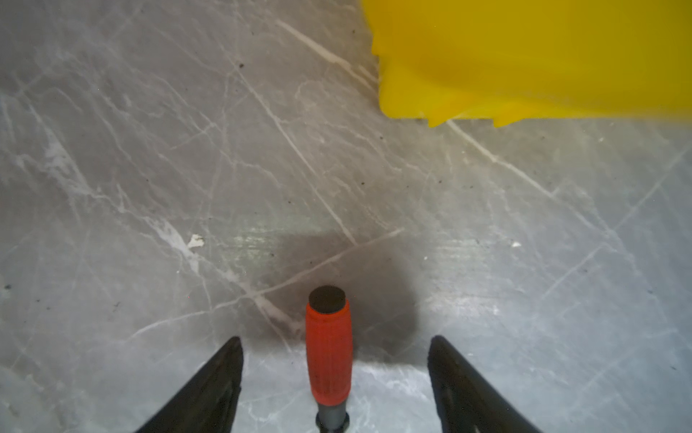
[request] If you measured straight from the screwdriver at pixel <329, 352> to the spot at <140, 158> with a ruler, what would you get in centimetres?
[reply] 11.1 cm
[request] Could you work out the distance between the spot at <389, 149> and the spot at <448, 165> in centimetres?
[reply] 2.5 cm
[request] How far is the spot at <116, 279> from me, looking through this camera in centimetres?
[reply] 11.5 cm
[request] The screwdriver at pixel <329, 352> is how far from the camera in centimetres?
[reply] 9.4 cm
